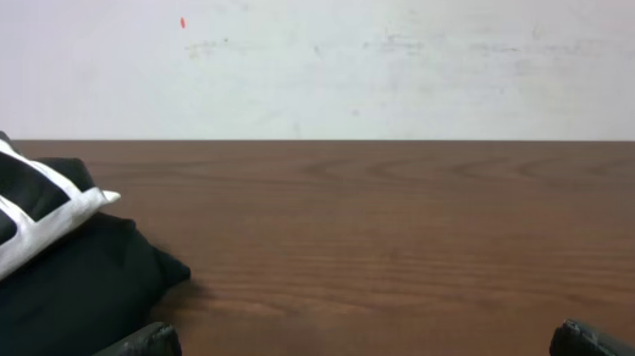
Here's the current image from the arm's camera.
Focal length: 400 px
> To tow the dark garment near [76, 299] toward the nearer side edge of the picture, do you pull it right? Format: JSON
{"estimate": "no"}
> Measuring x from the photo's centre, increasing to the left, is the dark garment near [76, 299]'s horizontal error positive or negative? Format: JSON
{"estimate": "positive"}
